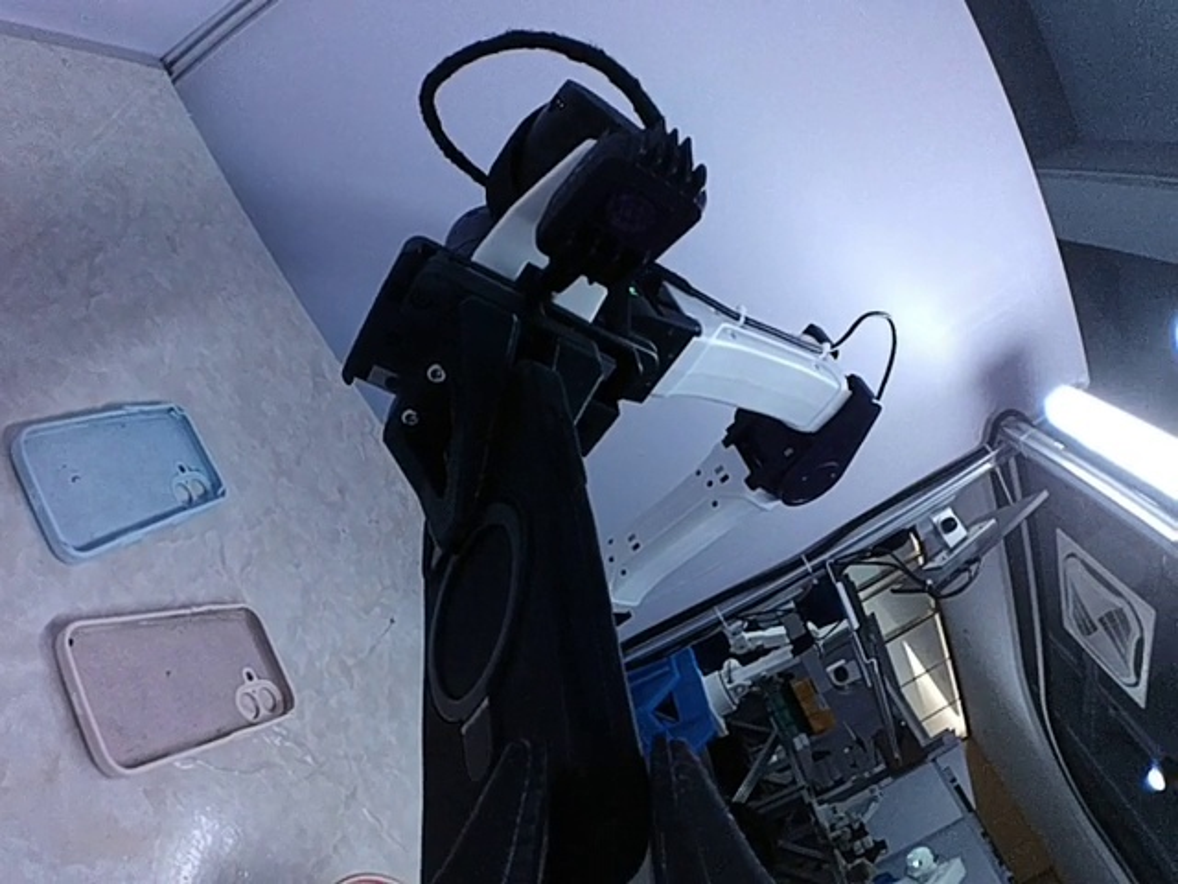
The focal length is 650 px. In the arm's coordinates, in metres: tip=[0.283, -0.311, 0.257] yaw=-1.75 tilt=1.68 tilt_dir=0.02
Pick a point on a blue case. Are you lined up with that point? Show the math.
Blue case: at (107, 477)
Spot straight below the gripper: (598, 765)
Offset right in the image ≈ -0.130 m
Offset up in the image ≈ 0.203 m
Image right, in the arm's axes = (cos(yaw), sin(yaw)) = (cos(-1.75), sin(-1.75)) = (-0.178, -0.984)
Image up, in the arm's axes = (-sin(yaw), cos(yaw)) = (0.984, -0.178)
Move = offset right × image right + offset up × image up = -0.130 × (-0.178, -0.984) + 0.203 × (0.984, -0.178) = (0.223, 0.092) m
Target = tip + move = (0.283, -0.311) + (0.223, 0.092) = (0.506, -0.219) m
Length of the move = √(0.223² + 0.092²) = 0.241 m
Lined up (within 0.02 m)? 0.241 ≥ 0.02, so no
